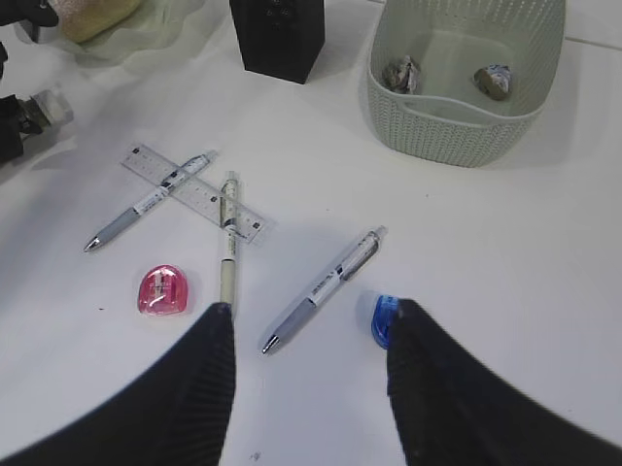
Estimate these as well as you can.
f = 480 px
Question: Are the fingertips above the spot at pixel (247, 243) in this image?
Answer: No.

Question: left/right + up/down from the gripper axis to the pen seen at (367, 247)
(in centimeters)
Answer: Right by 5.7 cm, down by 12.5 cm.

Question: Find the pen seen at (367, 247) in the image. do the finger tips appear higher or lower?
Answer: Lower.

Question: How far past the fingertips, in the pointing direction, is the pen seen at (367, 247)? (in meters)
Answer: 0.265 m.

